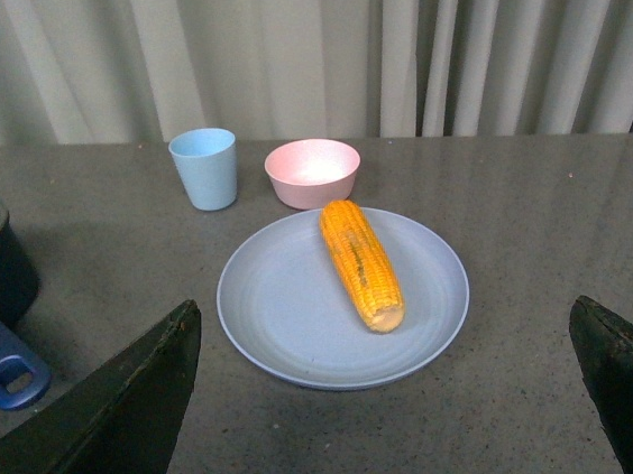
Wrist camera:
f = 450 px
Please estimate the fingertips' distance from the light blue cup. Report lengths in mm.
440 mm

